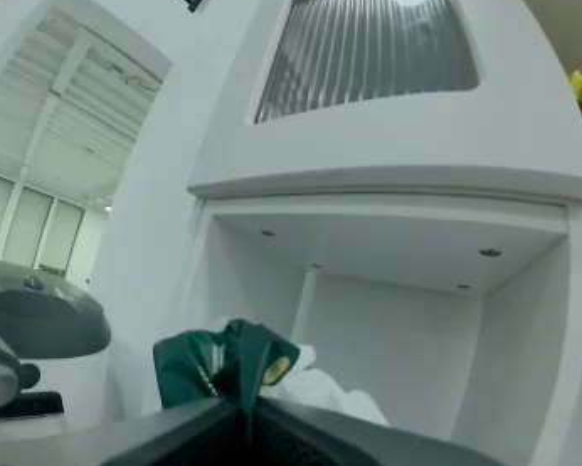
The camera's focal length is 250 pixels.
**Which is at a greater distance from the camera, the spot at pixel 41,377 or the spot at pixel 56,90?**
the spot at pixel 56,90

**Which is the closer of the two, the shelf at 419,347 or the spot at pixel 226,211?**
The spot at pixel 226,211 is nearer the lens.

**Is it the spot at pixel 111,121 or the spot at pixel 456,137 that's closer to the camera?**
It's the spot at pixel 456,137.

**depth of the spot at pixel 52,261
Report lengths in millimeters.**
4319mm from the camera.

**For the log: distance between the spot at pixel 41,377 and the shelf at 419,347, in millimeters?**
658mm or so.

